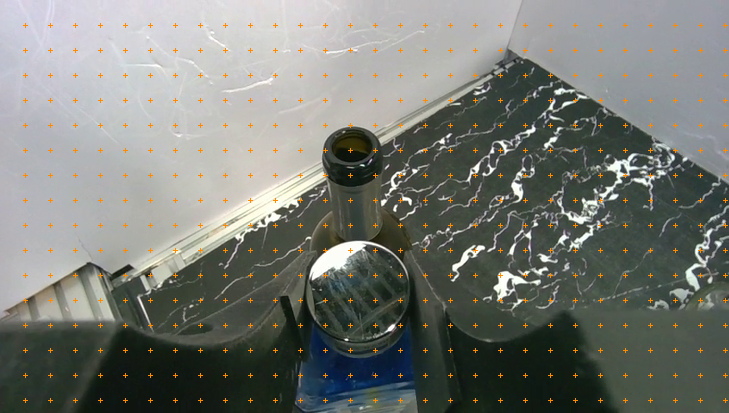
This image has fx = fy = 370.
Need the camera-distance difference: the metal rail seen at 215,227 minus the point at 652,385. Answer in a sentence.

Subtracting the depth of the point at 652,385 from that of the metal rail seen at 215,227 gives 49.3 centimetres.

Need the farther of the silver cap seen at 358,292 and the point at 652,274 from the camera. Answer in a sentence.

Comparing the point at 652,274 and the silver cap seen at 358,292, the more distant object is the point at 652,274.

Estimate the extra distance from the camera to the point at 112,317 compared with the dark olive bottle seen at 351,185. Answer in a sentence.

From the camera, the point at 112,317 is more distant than the dark olive bottle seen at 351,185 by 25.5 centimetres.

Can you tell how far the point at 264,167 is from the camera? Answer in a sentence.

The distance from the camera to the point at 264,167 is 52.8 centimetres.

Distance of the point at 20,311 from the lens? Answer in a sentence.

The point at 20,311 has a depth from the camera of 43.5 centimetres.

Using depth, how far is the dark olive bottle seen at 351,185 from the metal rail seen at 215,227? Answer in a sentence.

The straight-line distance between the dark olive bottle seen at 351,185 and the metal rail seen at 215,227 is 40.5 centimetres.

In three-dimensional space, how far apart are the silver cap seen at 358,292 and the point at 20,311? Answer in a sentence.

A string stretched from the silver cap seen at 358,292 to the point at 20,311 would measure 52.3 centimetres.

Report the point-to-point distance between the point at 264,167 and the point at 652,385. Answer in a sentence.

Between the point at 264,167 and the point at 652,385, the distance is 53.0 centimetres.

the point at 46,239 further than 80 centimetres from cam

no

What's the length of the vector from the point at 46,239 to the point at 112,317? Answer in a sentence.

As the crow flies, the point at 46,239 to the point at 112,317 is 11.0 centimetres.

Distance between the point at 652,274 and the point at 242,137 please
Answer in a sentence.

The Euclidean distance from the point at 652,274 to the point at 242,137 measures 52.4 centimetres.

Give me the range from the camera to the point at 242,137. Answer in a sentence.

The photo places the point at 242,137 at a depth of 46.6 centimetres.

